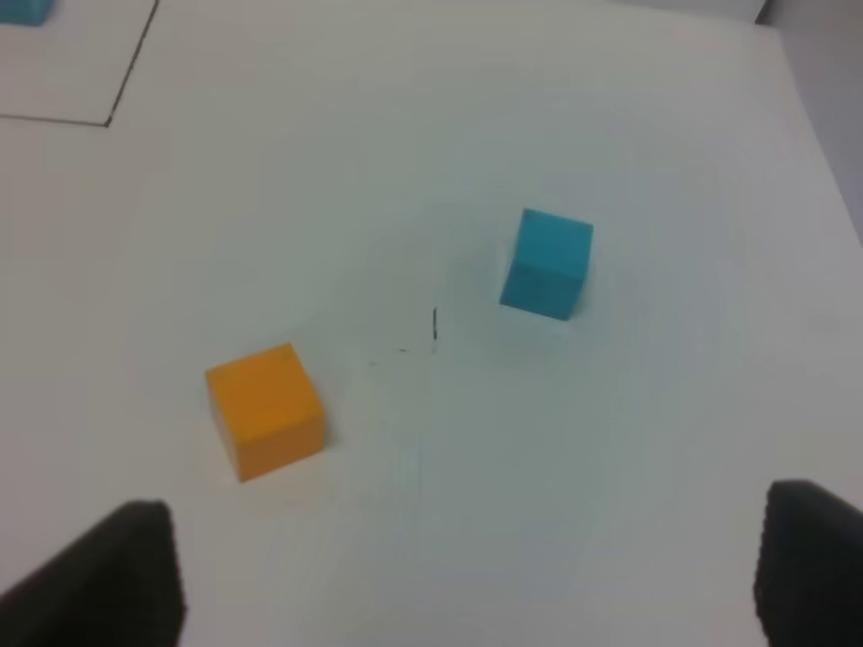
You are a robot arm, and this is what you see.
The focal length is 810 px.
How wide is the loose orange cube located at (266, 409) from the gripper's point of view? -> Approximately 43 millimetres.
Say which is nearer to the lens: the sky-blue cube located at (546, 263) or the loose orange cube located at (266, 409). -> The loose orange cube.
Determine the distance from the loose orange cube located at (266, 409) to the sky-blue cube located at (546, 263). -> Approximately 170 millimetres.
